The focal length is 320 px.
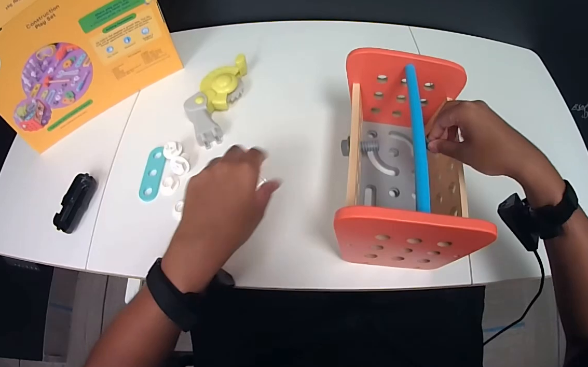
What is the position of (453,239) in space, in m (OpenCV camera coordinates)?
(0.168, 0.057, 0.301)

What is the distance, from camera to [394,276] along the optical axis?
40.0cm

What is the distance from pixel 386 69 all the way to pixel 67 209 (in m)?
0.572

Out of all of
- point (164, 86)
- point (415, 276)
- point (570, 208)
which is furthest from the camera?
point (164, 86)

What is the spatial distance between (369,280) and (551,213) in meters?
0.244

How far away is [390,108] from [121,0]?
49.0 cm

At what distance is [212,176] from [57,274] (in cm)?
109.8

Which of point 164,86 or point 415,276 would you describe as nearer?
point 415,276

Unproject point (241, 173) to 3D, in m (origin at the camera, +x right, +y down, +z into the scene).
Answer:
(-0.053, -0.011, 0.323)

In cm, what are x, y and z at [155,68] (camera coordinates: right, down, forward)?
(-28.1, -24.1, 58.3)

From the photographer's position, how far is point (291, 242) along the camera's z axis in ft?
1.385

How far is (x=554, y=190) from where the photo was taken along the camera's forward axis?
24.1 cm

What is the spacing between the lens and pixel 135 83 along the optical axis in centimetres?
58.3

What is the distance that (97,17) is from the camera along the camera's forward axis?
0.422m

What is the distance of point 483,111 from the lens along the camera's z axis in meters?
0.304

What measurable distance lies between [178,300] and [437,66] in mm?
429

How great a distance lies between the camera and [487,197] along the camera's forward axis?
0.454m

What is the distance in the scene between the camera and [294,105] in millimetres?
552

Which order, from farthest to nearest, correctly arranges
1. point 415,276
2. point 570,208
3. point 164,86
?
point 164,86
point 415,276
point 570,208

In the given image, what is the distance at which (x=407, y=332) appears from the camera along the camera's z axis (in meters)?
0.395

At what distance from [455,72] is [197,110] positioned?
407 mm

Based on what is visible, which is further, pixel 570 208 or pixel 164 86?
pixel 164 86
